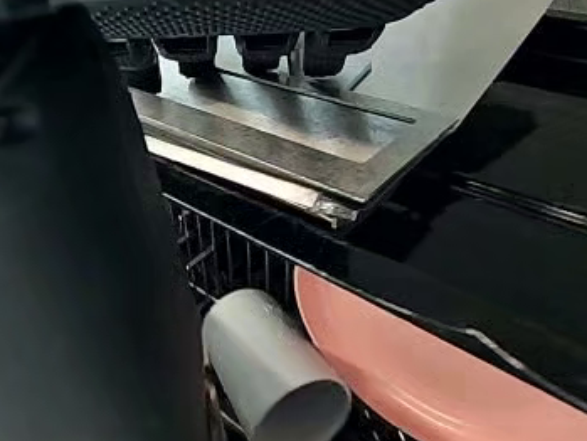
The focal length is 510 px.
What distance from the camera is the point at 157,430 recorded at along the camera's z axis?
67 millimetres

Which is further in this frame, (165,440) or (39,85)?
(165,440)

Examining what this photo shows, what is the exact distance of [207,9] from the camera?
0.085 metres

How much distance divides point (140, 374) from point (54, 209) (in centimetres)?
2.4

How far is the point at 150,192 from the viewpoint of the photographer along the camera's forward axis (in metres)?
0.063

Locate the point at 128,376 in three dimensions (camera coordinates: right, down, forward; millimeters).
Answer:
(-20, 19, 61)

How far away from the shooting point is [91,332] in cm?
5.5

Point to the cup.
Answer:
(274, 379)

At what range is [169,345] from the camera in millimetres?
66

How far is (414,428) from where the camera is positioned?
1.127ft

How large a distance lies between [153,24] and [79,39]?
0.043 m

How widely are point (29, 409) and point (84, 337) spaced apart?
11 millimetres

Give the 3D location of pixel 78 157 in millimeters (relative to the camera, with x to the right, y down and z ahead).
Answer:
(-22, -6, 50)

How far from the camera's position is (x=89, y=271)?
2.08 inches

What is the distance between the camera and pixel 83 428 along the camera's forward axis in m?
0.060
